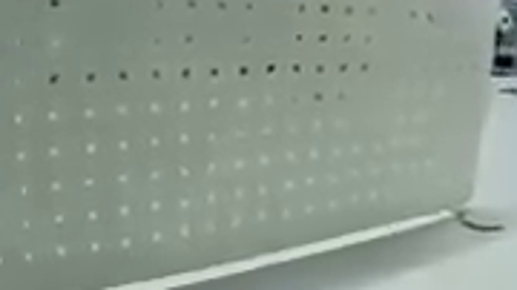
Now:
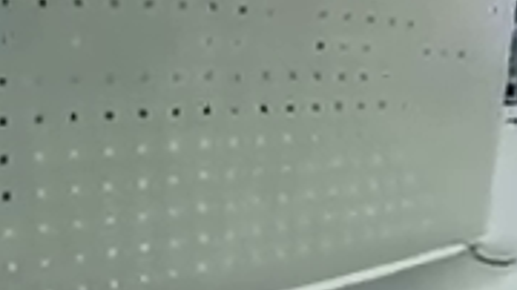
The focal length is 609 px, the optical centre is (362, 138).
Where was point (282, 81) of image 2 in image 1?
[265, 44]
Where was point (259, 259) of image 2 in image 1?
[243, 223]
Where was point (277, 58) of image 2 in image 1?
[258, 20]
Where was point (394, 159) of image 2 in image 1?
[380, 122]
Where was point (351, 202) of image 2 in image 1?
[336, 165]
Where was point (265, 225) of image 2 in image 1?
[248, 188]
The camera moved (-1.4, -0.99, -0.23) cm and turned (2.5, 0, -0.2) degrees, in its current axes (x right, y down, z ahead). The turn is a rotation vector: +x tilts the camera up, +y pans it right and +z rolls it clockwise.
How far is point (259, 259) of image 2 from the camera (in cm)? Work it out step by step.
Match in image 1: (243, 223)
Lens distortion: small
Without the rotation = (243, 223) rotated by (-2.5, 0, 0.2) degrees = (242, 250)
Disparity in x = 242 - 259 = -17 px
Pixels from centre = 242 - 362 = -120 px
Depth = (focal length * move right - pixels from centre * move ahead) / disparity = (609 * (-1.4) - (-120) * (-0.23)) / (-17) = (-852.6 - 27.6) / (-17) = -880.2 / (-17) = 51.8 cm
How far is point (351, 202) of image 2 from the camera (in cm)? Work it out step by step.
Match in image 1: (336, 165)
Lens distortion: small
Without the rotation = (336, 165) rotated by (-2.5, 0, 0.2) degrees = (336, 192)
Disparity in x = 336 - 351 = -15 px
Pixels from centre = 336 - 362 = -26 px
Depth = (focal length * move right - pixels from centre * move ahead) / disparity = (609 * (-1.4) - (-26) * (-0.23)) / (-15) = (-852.6 - 5.98) / (-15) = -858.58 / (-15) = 57.2 cm
